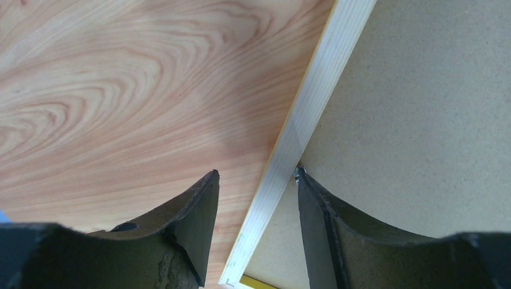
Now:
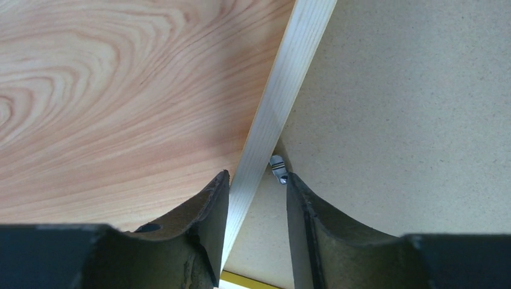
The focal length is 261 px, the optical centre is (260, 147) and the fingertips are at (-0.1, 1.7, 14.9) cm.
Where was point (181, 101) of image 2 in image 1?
[214, 112]
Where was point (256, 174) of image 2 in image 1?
[281, 184]
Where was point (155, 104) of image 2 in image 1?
[190, 114]
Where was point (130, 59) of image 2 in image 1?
[171, 74]
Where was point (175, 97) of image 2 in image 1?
[208, 109]
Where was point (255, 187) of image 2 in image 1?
[278, 196]
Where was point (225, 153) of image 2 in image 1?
[252, 162]
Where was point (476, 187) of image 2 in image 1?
[502, 208]
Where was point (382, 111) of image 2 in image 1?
[406, 129]
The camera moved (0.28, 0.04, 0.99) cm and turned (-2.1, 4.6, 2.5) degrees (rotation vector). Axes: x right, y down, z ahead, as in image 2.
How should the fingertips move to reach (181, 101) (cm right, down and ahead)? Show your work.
Match in image 1: (214, 112)
Lens distortion: small
Without the rotation = (214, 112) rotated by (2.1, -4.6, -2.5) degrees = (190, 104)
Parallax in x = 190 - 181 = 9 px, too small to triangulate
Estimated depth ≈ 14.7 cm
Right of the camera = (x - centre x) * depth / focal length = (181 - 260) * 14.7 / 261 = -4.4 cm
Down from the camera = (y - centre y) * depth / focal length = (101 - 147) * 14.7 / 261 = -2.6 cm
From the fingertips = (right, down, depth) - fingertips = (-4.4, -2.6, 14.7) - (-0.1, 1.7, 14.9) = (-4.3, -4.3, -0.2) cm
Between the fingers? no
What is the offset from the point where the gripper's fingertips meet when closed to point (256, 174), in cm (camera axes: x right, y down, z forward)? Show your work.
Match in image 1: (281, 184)
Lens distortion: small
Without the rotation = (281, 184) rotated by (2.1, -4.6, -2.5) degrees = (261, 174)
Parallax in x = 261 - 256 = 5 px, too small to triangulate
Estimated depth ≈ 14.2 cm
Right of the camera = (x - centre x) * depth / focal length = (256 - 260) * 14.2 / 261 = -0.2 cm
Down from the camera = (y - centre y) * depth / focal length = (174 - 147) * 14.2 / 261 = 1.5 cm
From the fingertips = (right, down, depth) - fingertips = (-0.2, 1.5, 14.2) - (-0.1, 1.7, 14.9) = (-0.1, -0.2, -0.7) cm
Between the fingers? yes
